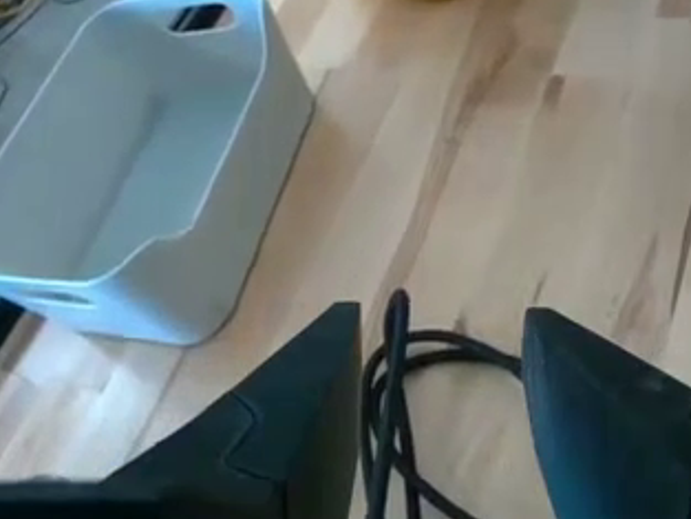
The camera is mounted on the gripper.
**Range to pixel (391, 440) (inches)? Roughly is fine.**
12 in.

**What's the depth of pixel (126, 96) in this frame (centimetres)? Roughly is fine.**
46 cm.

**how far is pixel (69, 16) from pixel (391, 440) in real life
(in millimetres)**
2515 mm.

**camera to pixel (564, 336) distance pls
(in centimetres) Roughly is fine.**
9 cm.

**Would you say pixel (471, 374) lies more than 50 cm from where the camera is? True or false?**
False.

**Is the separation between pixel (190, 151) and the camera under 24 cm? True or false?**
False.

